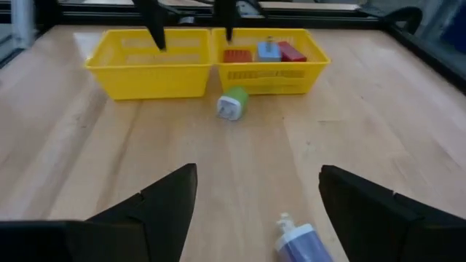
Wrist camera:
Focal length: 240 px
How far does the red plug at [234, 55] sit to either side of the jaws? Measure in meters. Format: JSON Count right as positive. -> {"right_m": -0.012}
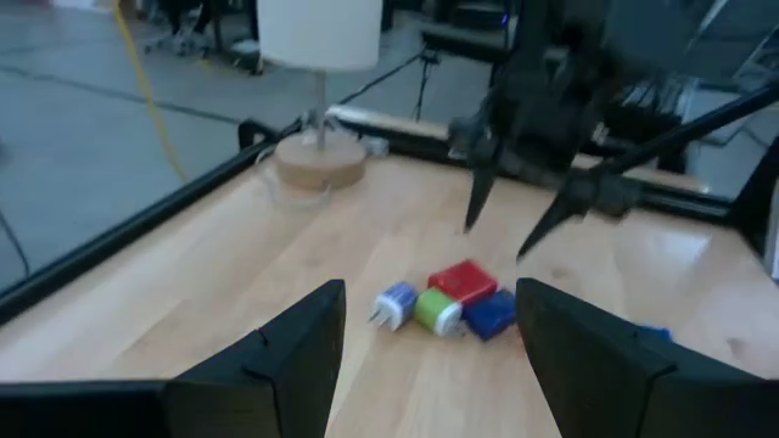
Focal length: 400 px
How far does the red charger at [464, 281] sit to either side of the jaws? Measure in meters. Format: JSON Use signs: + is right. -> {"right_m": 0.060}
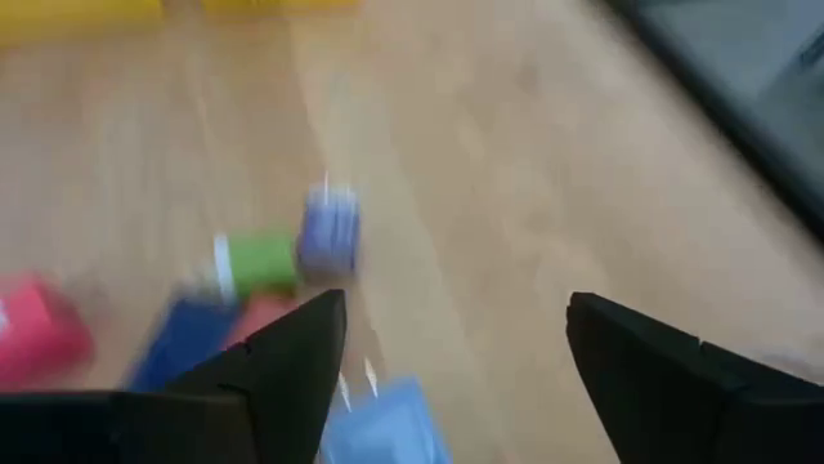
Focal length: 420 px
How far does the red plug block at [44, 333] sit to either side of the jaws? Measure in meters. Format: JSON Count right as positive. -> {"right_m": -0.156}
